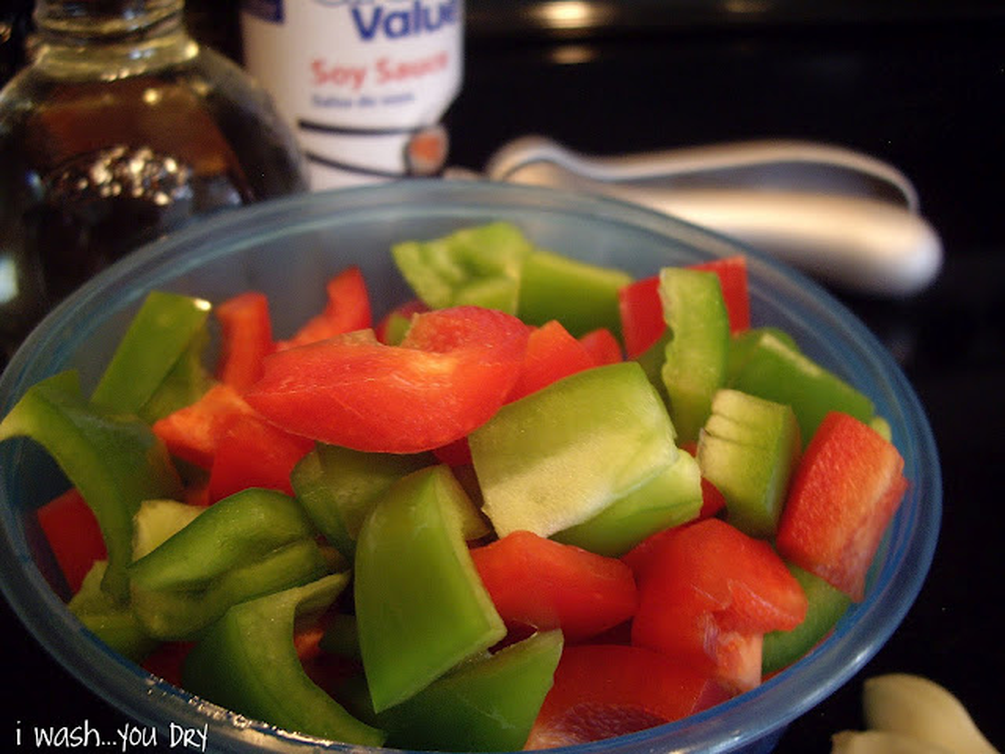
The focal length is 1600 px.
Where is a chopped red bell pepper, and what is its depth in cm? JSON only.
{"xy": [396, 382], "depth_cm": 26.3}
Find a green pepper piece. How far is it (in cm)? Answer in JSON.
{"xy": [418, 589], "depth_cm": 24.7}
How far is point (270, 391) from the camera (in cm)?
26.6
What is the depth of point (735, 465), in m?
0.280
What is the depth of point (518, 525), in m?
0.262
